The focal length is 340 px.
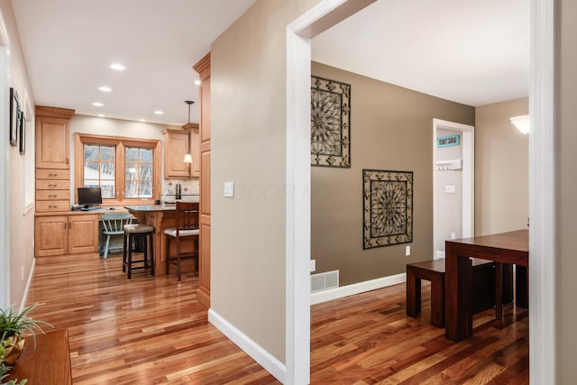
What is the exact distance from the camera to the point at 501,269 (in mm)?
3152

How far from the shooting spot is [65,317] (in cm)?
307

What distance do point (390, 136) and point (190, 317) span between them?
3.03 meters

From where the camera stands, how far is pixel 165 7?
8.18 ft

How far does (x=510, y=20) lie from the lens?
2648 millimetres

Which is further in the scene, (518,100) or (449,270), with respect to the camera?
(518,100)

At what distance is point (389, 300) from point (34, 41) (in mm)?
4267

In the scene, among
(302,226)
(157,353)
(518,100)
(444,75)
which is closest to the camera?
(302,226)

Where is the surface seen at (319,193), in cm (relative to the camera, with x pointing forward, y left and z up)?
(355, -33, -1)

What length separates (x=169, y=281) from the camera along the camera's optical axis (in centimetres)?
431

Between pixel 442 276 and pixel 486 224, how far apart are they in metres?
3.02

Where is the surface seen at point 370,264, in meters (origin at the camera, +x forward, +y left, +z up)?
(3.99, -0.97, -0.85)

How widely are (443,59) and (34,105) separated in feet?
19.6

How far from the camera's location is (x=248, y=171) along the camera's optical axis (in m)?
2.48

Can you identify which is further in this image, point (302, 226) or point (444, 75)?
point (444, 75)

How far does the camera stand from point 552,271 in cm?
94

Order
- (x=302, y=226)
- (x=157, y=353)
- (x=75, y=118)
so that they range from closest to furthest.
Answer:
1. (x=302, y=226)
2. (x=157, y=353)
3. (x=75, y=118)

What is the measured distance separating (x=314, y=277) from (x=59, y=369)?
8.43 feet

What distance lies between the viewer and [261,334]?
231 cm

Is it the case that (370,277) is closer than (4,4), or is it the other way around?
(4,4)

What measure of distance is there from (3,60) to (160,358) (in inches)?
88.4

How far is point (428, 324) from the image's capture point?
2.97 m

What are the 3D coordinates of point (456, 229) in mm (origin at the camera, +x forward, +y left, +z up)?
(5562, -2770, -609)
